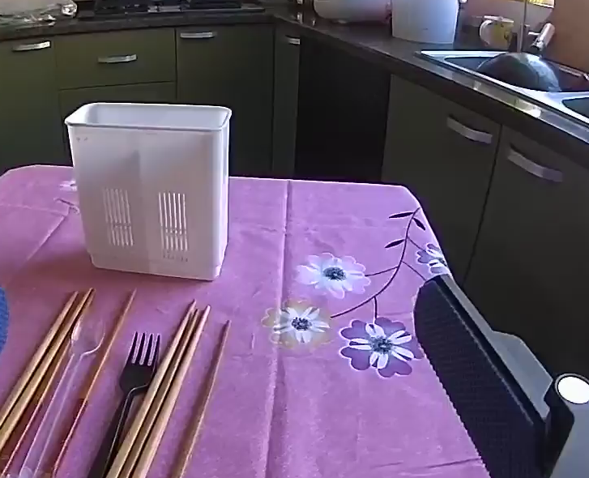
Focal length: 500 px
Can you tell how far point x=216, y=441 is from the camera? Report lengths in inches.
12.6 in
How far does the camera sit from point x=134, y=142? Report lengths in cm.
39.5 cm
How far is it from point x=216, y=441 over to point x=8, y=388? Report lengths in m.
0.164 m
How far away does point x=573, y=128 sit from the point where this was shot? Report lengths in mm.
691 mm
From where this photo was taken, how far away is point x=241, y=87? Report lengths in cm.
194.0 cm
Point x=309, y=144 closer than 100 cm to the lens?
No
